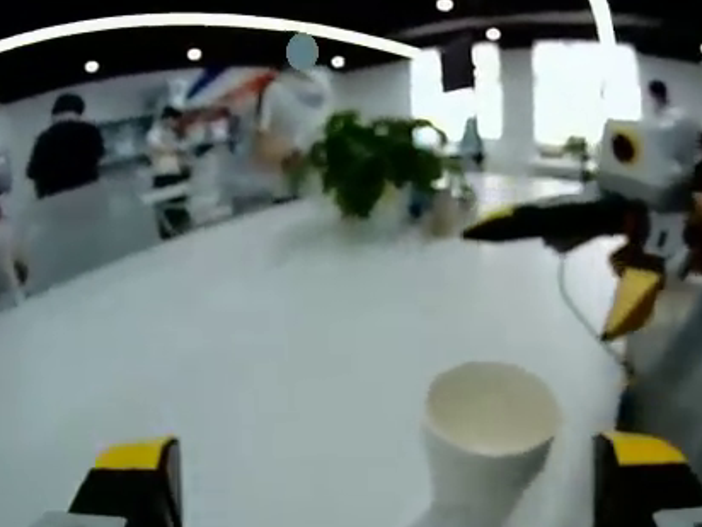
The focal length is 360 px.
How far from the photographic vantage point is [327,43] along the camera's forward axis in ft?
17.896

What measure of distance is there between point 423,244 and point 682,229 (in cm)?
61.7

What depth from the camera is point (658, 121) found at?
17.1cm

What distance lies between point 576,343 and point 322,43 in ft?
21.079

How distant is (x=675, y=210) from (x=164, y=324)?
645 millimetres

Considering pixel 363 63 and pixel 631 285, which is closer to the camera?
pixel 631 285

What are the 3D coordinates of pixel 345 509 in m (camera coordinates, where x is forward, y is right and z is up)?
(0.220, -0.007, -0.176)

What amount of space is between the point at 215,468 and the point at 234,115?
5.733 meters

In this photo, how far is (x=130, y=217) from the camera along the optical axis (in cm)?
99.7

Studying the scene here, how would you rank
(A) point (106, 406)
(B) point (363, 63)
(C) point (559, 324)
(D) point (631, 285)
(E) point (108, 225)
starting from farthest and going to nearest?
1. (B) point (363, 63)
2. (E) point (108, 225)
3. (C) point (559, 324)
4. (A) point (106, 406)
5. (D) point (631, 285)

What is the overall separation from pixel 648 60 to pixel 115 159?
7.282 m

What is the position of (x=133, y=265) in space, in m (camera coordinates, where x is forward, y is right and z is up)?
(0.873, -0.600, 0.004)

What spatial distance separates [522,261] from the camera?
0.641 m

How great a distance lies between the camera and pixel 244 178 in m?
2.829

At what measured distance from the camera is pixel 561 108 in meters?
4.234

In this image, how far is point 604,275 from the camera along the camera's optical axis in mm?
542

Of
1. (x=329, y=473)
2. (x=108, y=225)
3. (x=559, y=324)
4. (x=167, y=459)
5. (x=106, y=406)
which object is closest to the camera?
(x=167, y=459)

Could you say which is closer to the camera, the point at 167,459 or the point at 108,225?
the point at 167,459

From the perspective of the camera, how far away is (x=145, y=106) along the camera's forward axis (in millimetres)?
4185

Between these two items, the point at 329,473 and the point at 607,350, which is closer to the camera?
the point at 329,473

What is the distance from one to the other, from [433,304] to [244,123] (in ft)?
16.374

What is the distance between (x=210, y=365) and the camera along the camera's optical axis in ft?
1.345

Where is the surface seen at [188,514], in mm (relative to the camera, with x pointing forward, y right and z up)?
(212, -132, -190)
